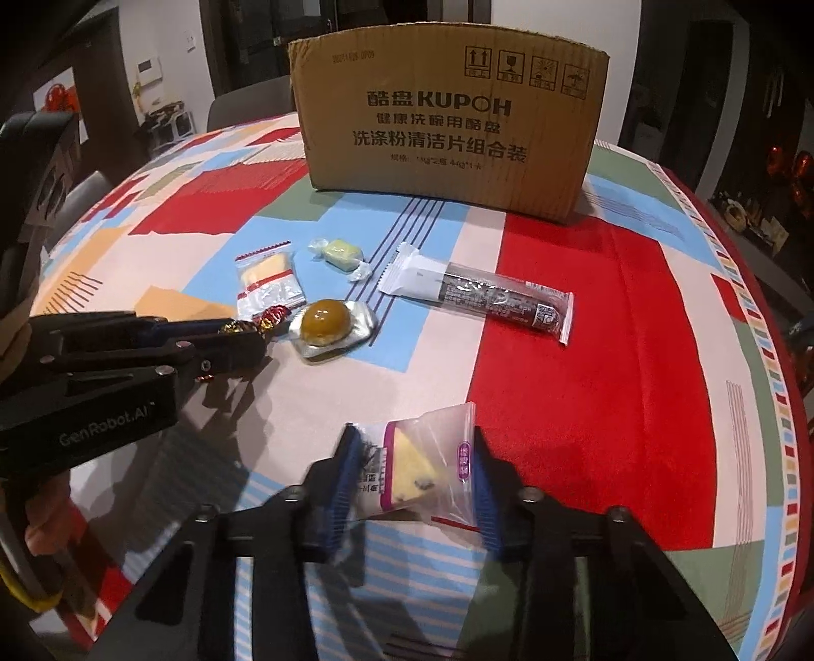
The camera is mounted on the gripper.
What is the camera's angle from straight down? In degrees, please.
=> 39°
